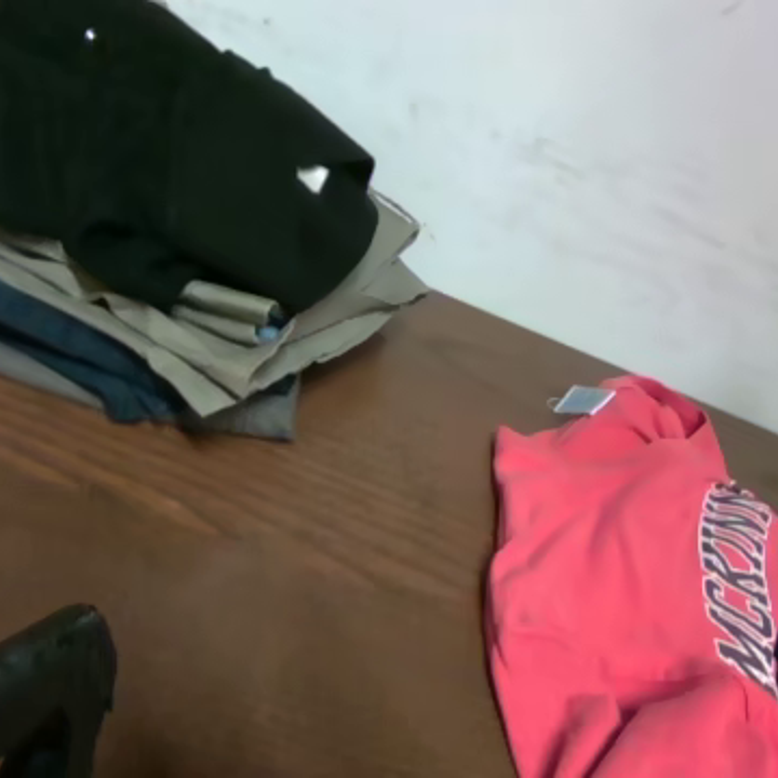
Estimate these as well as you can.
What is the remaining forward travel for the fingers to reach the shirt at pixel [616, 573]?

About 22.9 cm, forward only.

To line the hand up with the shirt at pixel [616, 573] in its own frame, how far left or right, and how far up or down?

The gripper should go 9.3 cm to the right and 18.6 cm down.

